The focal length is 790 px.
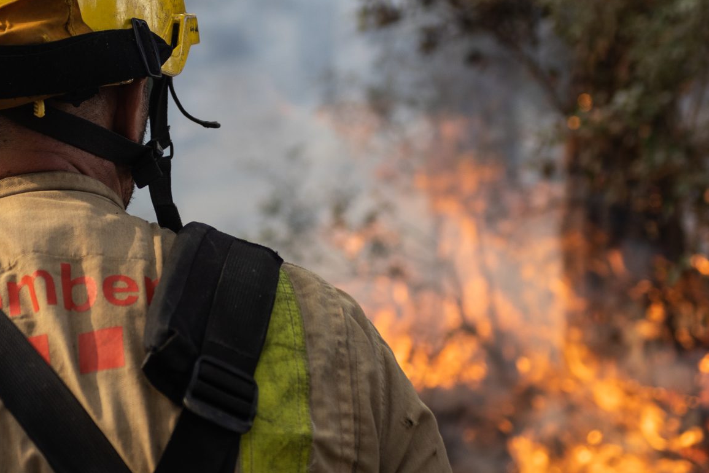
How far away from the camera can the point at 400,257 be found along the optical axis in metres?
7.10

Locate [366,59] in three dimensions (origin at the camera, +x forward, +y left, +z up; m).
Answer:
(19.89, -0.26, 4.49)

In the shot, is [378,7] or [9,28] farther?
[378,7]

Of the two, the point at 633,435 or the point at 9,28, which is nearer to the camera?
the point at 9,28

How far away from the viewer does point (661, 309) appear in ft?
16.6

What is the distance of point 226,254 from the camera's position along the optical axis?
1.23 meters

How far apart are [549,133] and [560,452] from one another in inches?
75.3

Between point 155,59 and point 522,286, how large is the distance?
5.06 m

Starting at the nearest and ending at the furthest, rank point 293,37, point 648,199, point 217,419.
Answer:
point 217,419, point 648,199, point 293,37

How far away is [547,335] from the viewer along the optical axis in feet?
19.4

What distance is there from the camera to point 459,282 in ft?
21.1

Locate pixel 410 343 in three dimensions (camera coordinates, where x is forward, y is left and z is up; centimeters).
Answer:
(630, -41, -81)

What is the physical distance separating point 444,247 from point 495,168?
0.88 m

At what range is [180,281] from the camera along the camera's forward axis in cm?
115

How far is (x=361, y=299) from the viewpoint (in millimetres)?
6700

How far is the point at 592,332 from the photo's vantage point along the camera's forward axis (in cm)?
547

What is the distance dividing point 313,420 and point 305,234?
519cm

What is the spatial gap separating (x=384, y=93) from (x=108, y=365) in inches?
239

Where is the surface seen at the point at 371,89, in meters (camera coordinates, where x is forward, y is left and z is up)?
(6.96, -0.13, 1.30)

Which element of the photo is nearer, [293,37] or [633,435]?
[633,435]

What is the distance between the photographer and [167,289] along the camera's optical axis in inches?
44.5

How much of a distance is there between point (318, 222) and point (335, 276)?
19.1 inches

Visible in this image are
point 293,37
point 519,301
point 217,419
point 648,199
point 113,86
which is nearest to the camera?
point 217,419
